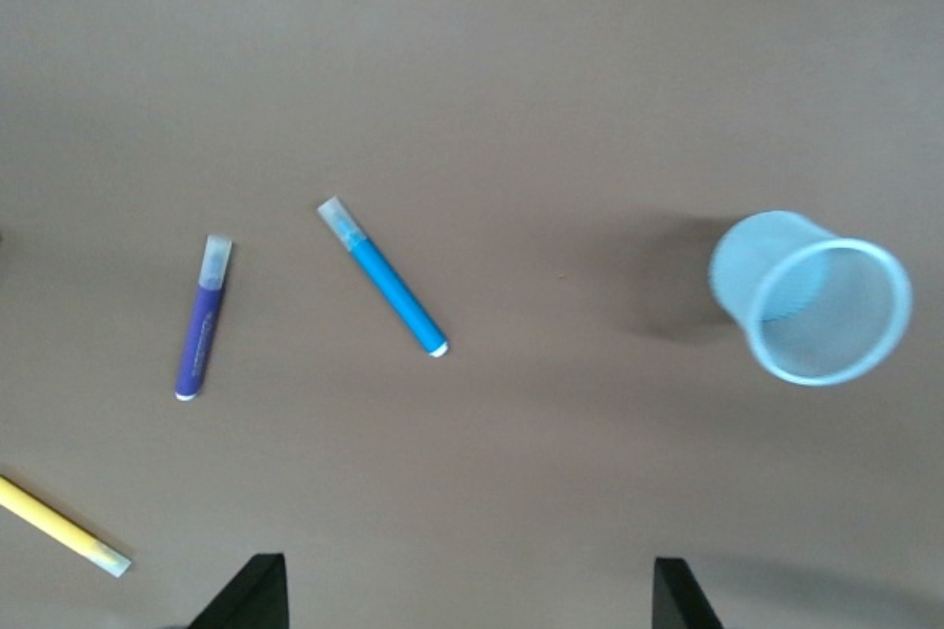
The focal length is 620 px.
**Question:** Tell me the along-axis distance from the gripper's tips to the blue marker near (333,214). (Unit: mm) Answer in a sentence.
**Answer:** The remaining forward travel before the fingers are even with the blue marker near (333,214) is 275 mm.

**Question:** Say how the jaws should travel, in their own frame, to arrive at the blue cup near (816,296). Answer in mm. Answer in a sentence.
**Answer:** In the end effector's own frame, reaching the blue cup near (816,296) takes a move of 225 mm right, 63 mm up and 283 mm forward.

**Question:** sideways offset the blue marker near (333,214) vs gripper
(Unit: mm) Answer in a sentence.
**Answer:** The sideways correction needed to align the end effector with the blue marker near (333,214) is 112 mm left.

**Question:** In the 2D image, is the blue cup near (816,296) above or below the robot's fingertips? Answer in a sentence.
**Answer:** In the 2D image, the blue cup near (816,296) is above the robot's fingertips.

